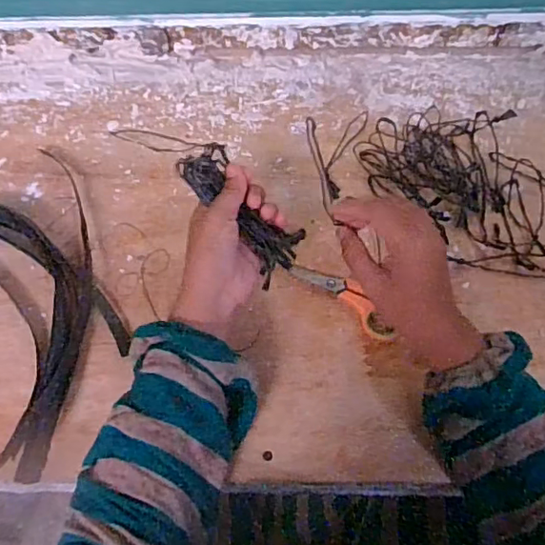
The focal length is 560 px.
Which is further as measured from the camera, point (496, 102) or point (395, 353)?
point (496, 102)

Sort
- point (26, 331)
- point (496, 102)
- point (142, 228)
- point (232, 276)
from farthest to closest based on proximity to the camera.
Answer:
point (496, 102) > point (142, 228) > point (26, 331) > point (232, 276)

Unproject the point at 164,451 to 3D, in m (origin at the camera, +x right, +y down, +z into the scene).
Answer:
(-0.077, 0.127, 0.396)

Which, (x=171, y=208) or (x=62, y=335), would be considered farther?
(x=171, y=208)

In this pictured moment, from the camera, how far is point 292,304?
0.510 metres

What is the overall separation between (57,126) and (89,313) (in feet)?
0.801

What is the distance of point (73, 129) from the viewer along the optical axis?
61.5 cm

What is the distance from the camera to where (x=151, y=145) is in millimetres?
602

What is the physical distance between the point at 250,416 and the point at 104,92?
1.375 ft

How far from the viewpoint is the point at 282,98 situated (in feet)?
2.067

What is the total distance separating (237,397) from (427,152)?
0.324 m

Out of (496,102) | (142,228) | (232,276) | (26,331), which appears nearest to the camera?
(232,276)

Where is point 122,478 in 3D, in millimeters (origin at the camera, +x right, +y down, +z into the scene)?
(-104, 143, 385)

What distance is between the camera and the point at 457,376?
40.0 centimetres

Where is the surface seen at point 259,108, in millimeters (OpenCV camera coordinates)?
(-14, -185, 625)

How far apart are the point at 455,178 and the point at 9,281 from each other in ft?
1.456

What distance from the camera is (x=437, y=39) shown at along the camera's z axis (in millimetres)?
646

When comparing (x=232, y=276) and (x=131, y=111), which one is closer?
(x=232, y=276)

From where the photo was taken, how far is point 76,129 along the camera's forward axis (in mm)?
616

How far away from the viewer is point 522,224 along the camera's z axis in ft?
1.780

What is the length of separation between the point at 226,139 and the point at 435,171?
0.730 feet

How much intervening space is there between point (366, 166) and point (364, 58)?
0.541ft

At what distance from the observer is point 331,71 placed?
2.125ft
